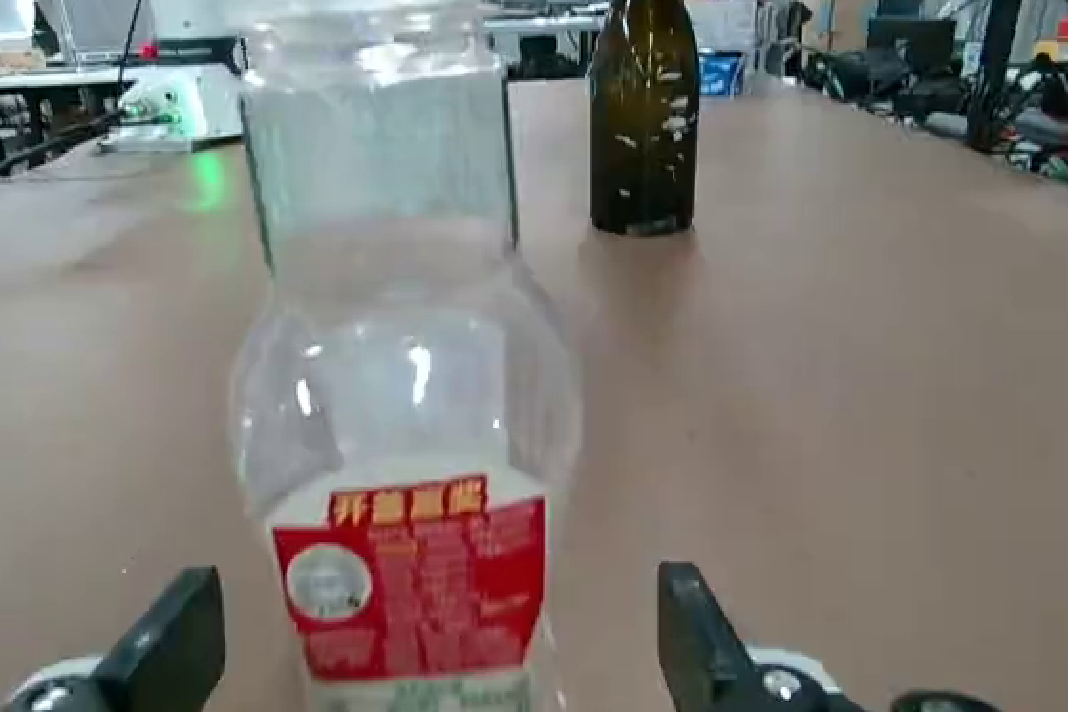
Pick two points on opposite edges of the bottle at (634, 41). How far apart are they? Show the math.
Real size ~ 7.2 cm
Edge pixels: (598, 41), (694, 41)
Apparent size = 694 - 598 = 96 px
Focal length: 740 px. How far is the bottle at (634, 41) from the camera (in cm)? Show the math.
Depth = focal length * real size / apparent size = 740 * 7.2 / 96 = 55.5 cm
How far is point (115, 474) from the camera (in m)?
0.32
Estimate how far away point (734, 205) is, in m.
0.67
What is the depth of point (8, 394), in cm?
39.1
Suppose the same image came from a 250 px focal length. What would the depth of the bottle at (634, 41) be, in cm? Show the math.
Depth = focal length * real size / apparent size = 250 * 7.2 / 96 = 18.8 cm
